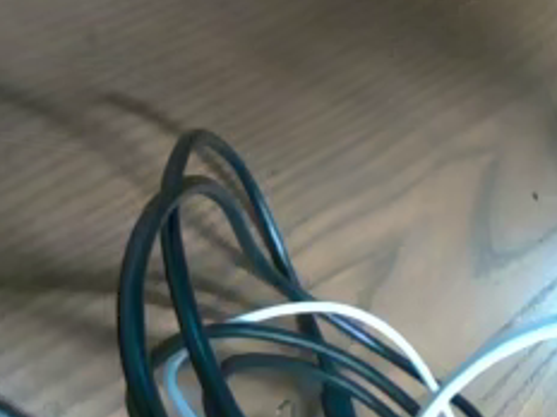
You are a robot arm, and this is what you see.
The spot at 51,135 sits 0.253 m from the camera.
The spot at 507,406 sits 0.339 m from the camera.
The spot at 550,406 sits 0.355 m from the camera.
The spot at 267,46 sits 0.309 m from the camera.
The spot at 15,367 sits 0.230 m from the camera.
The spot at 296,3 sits 0.322 m from the camera.
